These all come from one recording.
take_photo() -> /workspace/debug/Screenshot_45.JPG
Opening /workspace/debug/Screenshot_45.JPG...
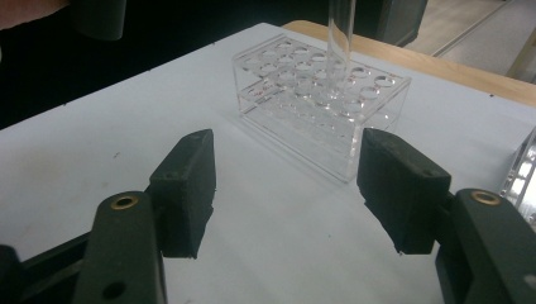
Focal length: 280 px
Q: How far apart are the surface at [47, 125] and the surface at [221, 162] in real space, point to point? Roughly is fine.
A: ~0.24 metres.
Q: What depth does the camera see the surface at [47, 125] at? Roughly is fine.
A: ~0.34 metres.
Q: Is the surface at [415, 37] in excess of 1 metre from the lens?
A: Yes.
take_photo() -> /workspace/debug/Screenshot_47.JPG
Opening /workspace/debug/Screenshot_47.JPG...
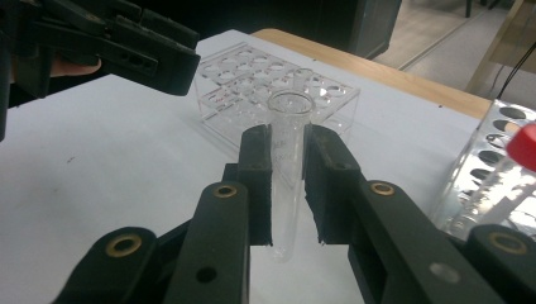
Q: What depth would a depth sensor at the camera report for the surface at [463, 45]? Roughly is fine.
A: ~2.22 metres.
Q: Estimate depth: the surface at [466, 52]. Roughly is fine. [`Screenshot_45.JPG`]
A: ~1.85 metres.
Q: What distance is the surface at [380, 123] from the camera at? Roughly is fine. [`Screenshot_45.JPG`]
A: ~0.26 metres.
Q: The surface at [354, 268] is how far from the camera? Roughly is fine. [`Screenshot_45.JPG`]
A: ~0.20 metres.
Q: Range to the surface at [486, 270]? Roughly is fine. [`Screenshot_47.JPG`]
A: ~0.05 metres.
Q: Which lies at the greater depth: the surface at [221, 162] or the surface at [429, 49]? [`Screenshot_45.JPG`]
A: The surface at [429, 49].
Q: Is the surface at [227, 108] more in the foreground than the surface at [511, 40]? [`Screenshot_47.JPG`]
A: Yes.
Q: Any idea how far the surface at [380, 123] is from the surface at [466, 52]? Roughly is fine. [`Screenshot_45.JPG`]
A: ~2.12 metres.
